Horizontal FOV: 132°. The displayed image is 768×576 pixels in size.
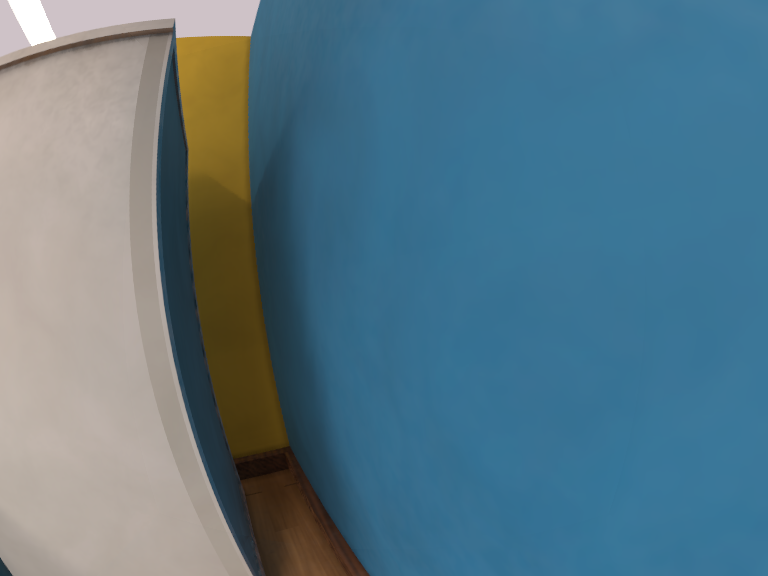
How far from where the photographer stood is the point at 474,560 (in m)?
0.328

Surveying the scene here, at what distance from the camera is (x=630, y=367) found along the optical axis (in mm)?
168

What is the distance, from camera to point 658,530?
13.2 centimetres

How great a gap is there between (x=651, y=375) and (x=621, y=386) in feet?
0.079

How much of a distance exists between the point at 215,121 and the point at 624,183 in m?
2.100

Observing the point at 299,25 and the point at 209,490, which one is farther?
the point at 299,25

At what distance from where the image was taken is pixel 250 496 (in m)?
1.458

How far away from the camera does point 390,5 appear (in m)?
0.330

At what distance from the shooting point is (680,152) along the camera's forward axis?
0.121 meters

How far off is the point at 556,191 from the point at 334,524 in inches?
55.29

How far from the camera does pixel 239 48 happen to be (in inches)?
65.96

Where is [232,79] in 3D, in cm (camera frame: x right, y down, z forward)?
(-96.2, -132.4, 167.3)

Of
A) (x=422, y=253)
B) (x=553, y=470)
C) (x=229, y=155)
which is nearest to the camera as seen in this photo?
(x=553, y=470)

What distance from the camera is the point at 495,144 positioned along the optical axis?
24.5cm

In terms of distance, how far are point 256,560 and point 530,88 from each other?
4.873ft

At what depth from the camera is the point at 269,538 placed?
1.131m

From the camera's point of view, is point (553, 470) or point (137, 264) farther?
point (137, 264)

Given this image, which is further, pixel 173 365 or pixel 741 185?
pixel 173 365

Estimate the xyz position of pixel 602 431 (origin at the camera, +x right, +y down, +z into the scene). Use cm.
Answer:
(15.6, 10.2, 18.6)

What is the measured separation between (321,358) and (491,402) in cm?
56.9

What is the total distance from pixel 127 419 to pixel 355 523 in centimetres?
69.0

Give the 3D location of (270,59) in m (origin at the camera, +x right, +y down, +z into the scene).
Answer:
(-0.451, -0.907, 1.052)

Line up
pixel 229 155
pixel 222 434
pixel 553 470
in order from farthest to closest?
1. pixel 229 155
2. pixel 222 434
3. pixel 553 470
